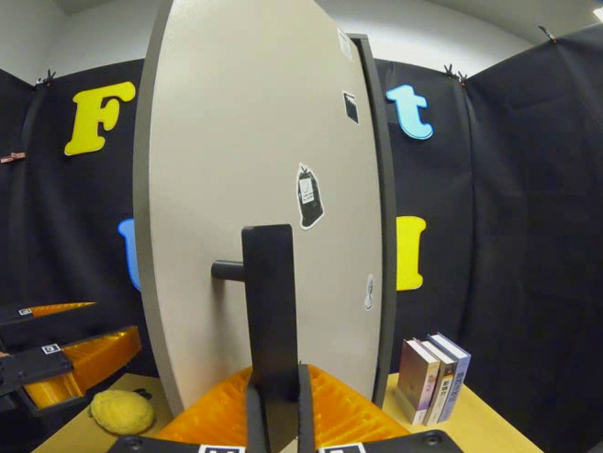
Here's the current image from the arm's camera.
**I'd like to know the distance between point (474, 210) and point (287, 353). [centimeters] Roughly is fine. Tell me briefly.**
~121cm

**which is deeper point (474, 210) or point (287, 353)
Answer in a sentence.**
Point (474, 210), it's more distant.

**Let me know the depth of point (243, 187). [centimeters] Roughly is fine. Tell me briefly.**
Depth: 16cm.

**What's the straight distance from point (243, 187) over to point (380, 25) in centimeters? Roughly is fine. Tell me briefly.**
159cm or so.

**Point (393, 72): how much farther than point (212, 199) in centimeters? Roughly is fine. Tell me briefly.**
Just about 90cm.

